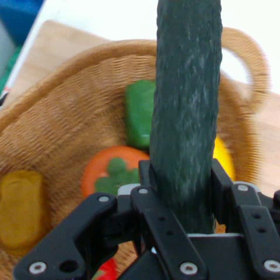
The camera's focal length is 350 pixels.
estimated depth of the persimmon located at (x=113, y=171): 14.4 inches.
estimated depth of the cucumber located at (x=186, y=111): 6.5 inches.
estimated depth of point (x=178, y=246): 4.1 inches.
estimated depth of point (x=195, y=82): 6.5 inches.
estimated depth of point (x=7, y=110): 14.9 inches.
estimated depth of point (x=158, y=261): 4.1 inches.
